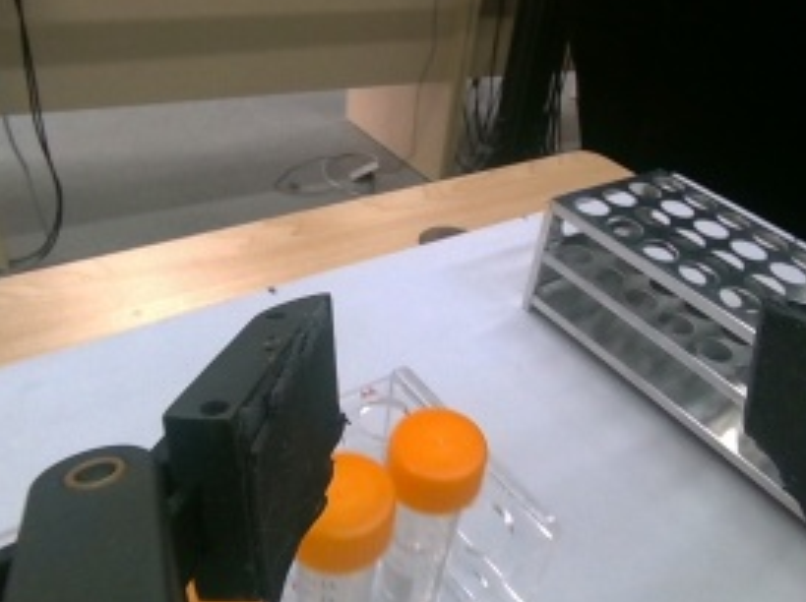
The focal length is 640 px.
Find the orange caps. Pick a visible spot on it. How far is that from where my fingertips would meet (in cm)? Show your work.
Where the fingertips would meet: at (532, 373), depth ≈ 11.4 cm
Orange caps: at (438, 458), depth ≈ 13.0 cm
Ahead = object depth − fingertip depth = 13.0 − 11.4 = 1.6 cm
Right of the fingertips ≈ -1.8 cm
Down from the fingertips ≈ 1.9 cm
Straight-line distance = √(ahead² + right² + down²) = √(1.6² + (-1.8)² + 1.9²) = 3.1 cm
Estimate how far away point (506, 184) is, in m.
0.57
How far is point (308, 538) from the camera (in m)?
0.12
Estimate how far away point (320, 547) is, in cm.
11.5
